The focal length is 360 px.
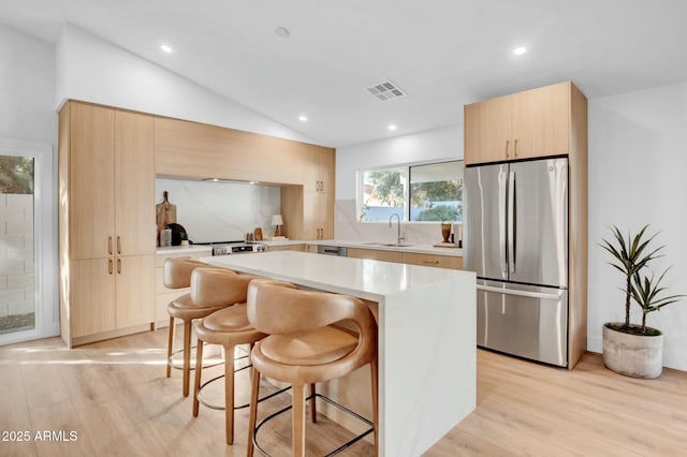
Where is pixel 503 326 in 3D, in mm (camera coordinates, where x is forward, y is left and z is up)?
(3195, -1427, -873)

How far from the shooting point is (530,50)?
2709 millimetres

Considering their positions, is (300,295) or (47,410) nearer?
(300,295)

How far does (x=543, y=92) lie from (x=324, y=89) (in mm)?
2124

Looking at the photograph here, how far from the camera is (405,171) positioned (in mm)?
5004

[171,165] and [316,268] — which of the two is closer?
[316,268]

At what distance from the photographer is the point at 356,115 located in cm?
443

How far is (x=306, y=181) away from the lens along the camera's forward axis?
5.40 meters

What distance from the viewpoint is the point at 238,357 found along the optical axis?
312 cm

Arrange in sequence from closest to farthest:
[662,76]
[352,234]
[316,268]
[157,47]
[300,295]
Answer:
[300,295]
[316,268]
[662,76]
[157,47]
[352,234]

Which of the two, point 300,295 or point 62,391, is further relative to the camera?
point 62,391

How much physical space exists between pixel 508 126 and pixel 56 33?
14.6ft

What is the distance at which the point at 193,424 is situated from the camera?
6.97 ft

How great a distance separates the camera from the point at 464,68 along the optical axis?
3.09 meters

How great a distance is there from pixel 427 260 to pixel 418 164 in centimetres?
150

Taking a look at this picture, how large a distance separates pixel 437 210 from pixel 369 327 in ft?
10.8

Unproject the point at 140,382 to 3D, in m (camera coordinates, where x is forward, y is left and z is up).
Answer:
(2.68, 1.52, -1.15)

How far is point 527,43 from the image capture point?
104 inches

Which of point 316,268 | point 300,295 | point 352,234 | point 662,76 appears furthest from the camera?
point 352,234

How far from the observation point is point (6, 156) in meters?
3.58

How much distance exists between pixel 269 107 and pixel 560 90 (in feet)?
10.5

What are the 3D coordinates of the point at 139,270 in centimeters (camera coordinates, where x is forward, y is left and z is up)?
(377, 214, -44)

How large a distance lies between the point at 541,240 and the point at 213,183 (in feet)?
13.2
